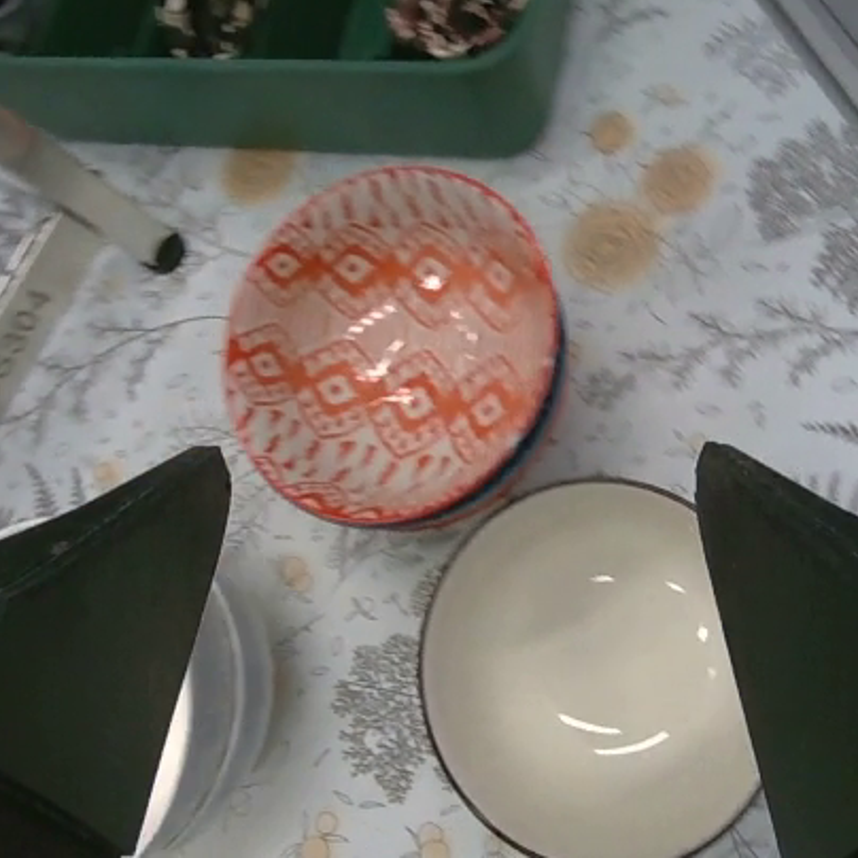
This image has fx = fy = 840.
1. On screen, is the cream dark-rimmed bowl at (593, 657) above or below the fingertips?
Below
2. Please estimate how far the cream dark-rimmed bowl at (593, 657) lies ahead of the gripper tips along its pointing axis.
1.1 inches
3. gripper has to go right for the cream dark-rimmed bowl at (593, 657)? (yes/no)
Yes
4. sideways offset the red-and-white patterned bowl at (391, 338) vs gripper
Left 1.1 inches
